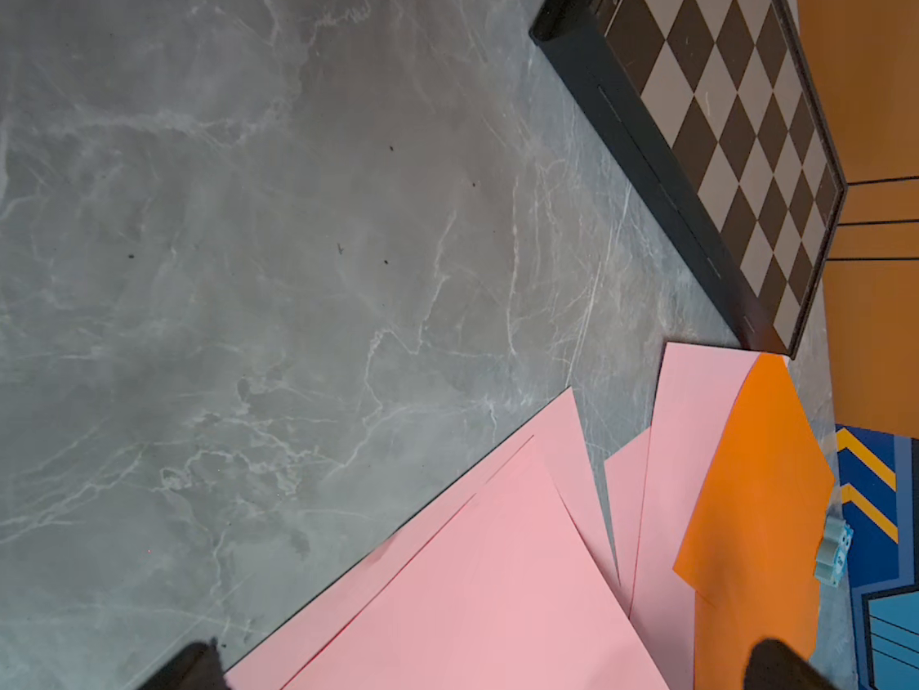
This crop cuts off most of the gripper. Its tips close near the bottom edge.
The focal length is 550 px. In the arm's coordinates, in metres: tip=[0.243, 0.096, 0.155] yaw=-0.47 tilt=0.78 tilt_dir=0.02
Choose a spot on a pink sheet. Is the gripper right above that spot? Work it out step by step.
Pink sheet: pixel (285, 652)
Going straight down, the gripper lands at: (233, 466)
Error right in the image ~ 0.016 m
Error up in the image ~ -0.077 m
Image right, in the arm's axes = (cos(yaw), sin(yaw)) = (cos(-0.47), sin(-0.47)) = (0.892, -0.453)
Image up, in the arm's axes = (-sin(yaw), cos(yaw)) = (0.453, 0.892)
Move = error right * image right + error up * image up = 0.016 * (0.892, -0.453) + (-0.077) * (0.453, 0.892) = (-0.021, -0.076) m
Goal = tip + move = (0.243, 0.096) + (-0.021, -0.076) = (0.222, 0.020) m
Length of the move = sqrt((-0.021)**2 + (-0.076)**2) = 0.079 m
Lined up (within 0.02 m)? 0.079 >= 0.02, so no
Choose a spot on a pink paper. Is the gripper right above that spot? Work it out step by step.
Pink paper: pixel (704, 374)
Going straight down, the gripper lands at: (233, 466)
Error right in the image ~ 0.335 m
Error up in the image ~ -0.003 m
Image right, in the arm's axes = (cos(yaw), sin(yaw)) = (cos(-0.47), sin(-0.47)) = (0.892, -0.453)
Image up, in the arm's axes = (-sin(yaw), cos(yaw)) = (0.453, 0.892)
Move = error right * image right + error up * image up = 0.335 * (0.892, -0.453) + (-0.003) * (0.453, 0.892) = (0.297, -0.154) m
Goal = tip + move = (0.243, 0.096) + (0.297, -0.154) = (0.540, -0.058) m
Length of the move = sqrt(0.297**2 + (-0.154)**2) = 0.335 m
Lined up (within 0.02 m)? 0.335 >= 0.02, so no
